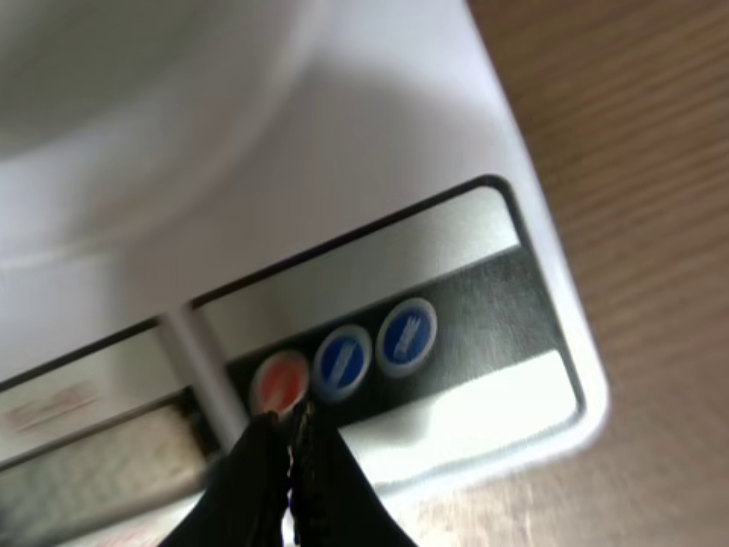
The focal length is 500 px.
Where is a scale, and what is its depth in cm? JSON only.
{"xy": [356, 281], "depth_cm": 10.1}
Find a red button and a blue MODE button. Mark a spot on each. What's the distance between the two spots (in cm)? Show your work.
Red button: pixel (278, 388), depth ≈ 10.6 cm
Blue MODE button: pixel (409, 328), depth ≈ 10.2 cm
Gap in the image plane ≈ 3.0 cm
Depth gap = 10.6 − 10.2 = 0.4 cm
Total distance = √(gap in the image plane² + depth gap²) = √(3.0² + 0.4²) = 3.0 cm
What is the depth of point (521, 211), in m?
0.096
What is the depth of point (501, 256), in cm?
9.8
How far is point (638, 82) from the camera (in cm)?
11.0
